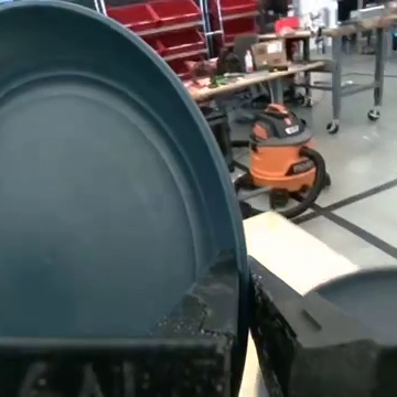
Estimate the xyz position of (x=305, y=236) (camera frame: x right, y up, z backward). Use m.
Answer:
(0.119, -0.042, -0.396)

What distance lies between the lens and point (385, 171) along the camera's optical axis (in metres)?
2.58

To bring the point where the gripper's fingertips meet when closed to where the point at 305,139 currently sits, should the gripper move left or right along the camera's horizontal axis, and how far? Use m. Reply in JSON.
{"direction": "right", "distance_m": 0.675}

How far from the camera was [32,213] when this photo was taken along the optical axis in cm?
14.0

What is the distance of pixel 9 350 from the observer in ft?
0.12

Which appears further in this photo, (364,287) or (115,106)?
(364,287)

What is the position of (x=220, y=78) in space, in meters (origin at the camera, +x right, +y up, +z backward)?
(0.202, 1.076, -3.177)

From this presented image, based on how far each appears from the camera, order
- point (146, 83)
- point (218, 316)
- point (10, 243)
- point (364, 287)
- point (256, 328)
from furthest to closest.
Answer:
point (364, 287) > point (10, 243) > point (146, 83) > point (256, 328) > point (218, 316)

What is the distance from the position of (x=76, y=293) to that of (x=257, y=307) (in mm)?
78

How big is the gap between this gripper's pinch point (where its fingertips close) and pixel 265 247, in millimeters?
289

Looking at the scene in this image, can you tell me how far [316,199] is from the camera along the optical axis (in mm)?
2388

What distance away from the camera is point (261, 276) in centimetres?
8.6

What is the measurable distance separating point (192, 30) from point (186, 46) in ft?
0.56

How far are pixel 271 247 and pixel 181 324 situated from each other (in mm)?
337

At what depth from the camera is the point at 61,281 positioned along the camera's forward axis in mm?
135

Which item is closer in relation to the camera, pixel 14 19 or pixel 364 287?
pixel 14 19

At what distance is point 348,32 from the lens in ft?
9.97

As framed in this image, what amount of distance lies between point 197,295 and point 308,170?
2.36 metres

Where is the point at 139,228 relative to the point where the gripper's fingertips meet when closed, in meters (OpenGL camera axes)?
(-0.032, 0.008, -0.018)

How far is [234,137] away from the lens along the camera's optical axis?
337.2 centimetres

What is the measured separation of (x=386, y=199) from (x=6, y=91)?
8.100 ft

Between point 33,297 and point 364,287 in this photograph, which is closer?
point 33,297

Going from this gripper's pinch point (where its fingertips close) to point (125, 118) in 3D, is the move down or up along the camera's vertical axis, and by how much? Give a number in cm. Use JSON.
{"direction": "up", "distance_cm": 4.8}

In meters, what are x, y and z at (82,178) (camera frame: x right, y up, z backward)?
(-0.044, 0.007, -0.134)

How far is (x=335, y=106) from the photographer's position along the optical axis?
133.53 inches

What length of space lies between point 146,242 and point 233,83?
3.05 m

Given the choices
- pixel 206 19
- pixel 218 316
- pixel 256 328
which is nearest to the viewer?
pixel 218 316
